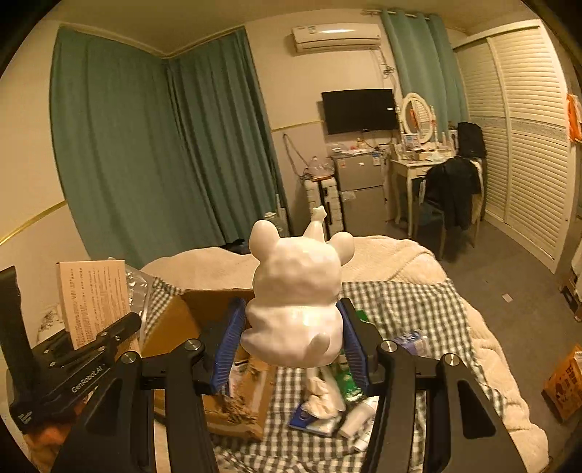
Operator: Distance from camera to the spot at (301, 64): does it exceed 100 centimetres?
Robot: yes
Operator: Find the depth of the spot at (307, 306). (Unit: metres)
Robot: 0.096 metres
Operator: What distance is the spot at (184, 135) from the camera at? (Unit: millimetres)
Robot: 2011 millimetres
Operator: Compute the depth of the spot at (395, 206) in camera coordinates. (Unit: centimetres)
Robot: 216.2 centimetres
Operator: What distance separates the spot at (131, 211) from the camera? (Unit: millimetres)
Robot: 1246 millimetres
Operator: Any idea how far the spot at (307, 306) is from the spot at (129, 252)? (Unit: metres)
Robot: 1.502 metres
